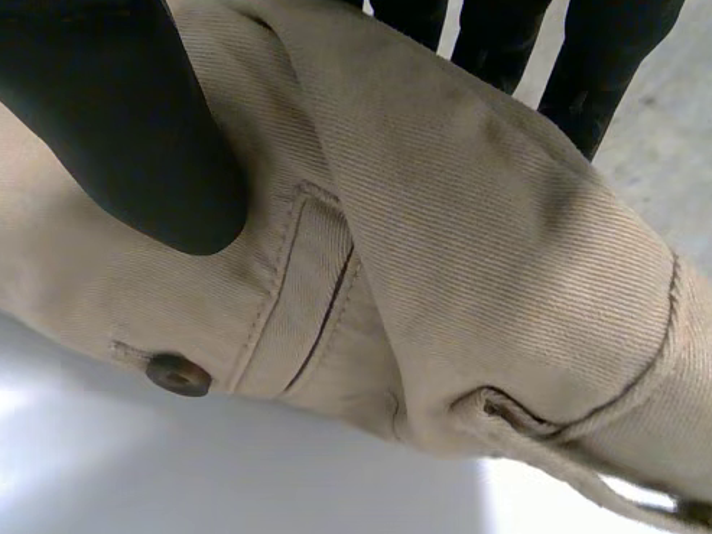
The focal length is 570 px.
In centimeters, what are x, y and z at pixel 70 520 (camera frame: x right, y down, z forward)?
(-6.9, 6.1, 13.3)

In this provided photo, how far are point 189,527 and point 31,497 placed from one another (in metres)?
0.040

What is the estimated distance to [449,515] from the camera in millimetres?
199

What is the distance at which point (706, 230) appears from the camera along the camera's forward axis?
510 mm

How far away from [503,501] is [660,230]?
0.400m

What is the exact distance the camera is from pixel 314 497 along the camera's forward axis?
0.173m

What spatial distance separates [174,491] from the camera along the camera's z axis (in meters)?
0.151

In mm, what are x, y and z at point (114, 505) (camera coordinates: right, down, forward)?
(-61, 61, 141)

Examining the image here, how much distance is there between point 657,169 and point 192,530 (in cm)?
51.5

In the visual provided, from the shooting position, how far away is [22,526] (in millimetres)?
127

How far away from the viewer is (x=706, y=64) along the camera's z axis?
0.492 m

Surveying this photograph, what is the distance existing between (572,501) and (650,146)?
15.27 inches

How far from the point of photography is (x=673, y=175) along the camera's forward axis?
51.8 centimetres

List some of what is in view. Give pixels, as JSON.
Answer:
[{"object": "button", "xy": [178, 373]}]

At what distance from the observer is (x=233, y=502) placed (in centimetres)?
15.8
